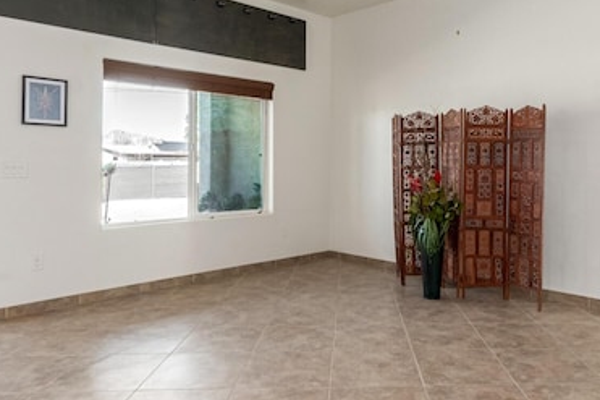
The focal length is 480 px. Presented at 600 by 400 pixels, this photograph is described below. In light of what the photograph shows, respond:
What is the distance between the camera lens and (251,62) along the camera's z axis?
5.50 meters

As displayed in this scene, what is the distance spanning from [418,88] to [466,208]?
66.4 inches

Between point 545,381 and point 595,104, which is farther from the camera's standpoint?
point 595,104

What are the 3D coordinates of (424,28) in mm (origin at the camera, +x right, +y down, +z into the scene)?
(1412, -1942, 5092)

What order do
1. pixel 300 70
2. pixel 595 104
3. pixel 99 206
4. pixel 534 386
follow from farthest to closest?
pixel 300 70 → pixel 99 206 → pixel 595 104 → pixel 534 386

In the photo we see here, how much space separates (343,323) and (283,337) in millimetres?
525

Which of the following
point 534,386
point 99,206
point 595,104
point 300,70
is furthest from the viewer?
point 300,70

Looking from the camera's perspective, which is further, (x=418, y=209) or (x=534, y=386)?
(x=418, y=209)

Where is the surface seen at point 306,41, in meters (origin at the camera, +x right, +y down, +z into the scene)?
(0.10, -2.04, 5.99)

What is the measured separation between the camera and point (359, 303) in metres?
4.35

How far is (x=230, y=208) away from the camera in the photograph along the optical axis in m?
5.64

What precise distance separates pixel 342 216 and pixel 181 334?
9.66ft

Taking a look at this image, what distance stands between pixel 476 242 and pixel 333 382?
2.08 meters

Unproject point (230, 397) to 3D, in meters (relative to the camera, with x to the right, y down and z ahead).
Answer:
(-0.35, 1.04, 2.76)

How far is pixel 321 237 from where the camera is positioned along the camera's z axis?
6307 millimetres

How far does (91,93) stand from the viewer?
4.50 metres

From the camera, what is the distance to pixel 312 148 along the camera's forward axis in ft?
20.2

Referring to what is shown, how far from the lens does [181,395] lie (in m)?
2.81

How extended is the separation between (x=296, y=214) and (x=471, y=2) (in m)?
3.21

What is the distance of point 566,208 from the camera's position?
405 cm

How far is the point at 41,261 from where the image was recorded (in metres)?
4.35

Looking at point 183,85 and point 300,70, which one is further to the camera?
point 300,70

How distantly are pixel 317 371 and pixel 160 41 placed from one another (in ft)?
11.5
